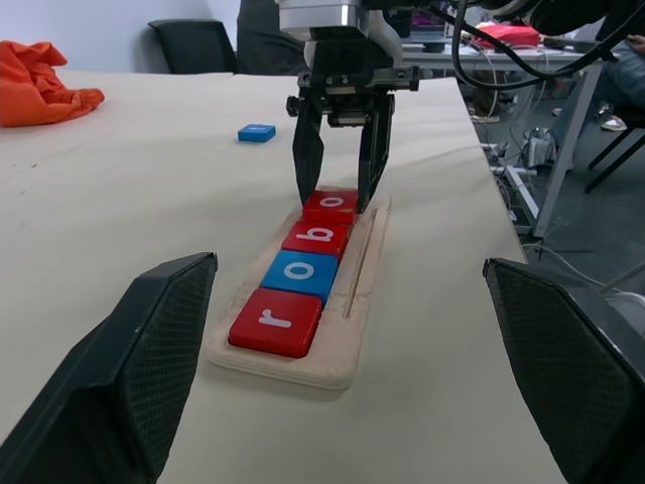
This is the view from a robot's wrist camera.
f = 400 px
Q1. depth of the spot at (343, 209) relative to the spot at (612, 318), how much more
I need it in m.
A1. It's 0.18m farther away.

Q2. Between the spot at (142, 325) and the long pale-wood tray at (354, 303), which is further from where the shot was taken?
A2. The farther one is the long pale-wood tray at (354, 303).

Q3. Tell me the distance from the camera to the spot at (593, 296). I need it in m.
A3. 0.07m.

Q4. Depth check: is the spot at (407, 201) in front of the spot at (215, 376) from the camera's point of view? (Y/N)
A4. N

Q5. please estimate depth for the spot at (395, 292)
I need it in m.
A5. 0.20m from the camera.

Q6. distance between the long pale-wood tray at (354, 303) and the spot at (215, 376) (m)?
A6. ~0.07m

